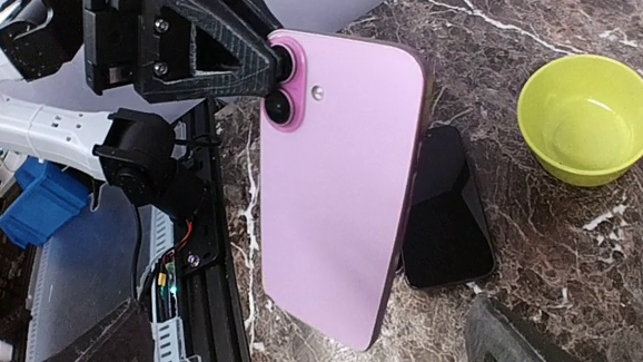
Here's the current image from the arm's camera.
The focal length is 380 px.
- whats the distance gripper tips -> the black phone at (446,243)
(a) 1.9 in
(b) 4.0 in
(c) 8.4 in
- c
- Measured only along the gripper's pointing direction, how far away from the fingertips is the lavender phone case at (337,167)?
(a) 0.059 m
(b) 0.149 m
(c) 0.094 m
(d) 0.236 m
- a
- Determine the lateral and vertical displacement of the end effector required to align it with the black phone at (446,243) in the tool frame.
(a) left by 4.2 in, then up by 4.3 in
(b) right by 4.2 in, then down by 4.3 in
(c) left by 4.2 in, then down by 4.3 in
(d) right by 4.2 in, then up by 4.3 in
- b
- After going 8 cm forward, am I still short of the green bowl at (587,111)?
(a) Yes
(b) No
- a
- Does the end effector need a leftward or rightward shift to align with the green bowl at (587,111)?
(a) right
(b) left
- a
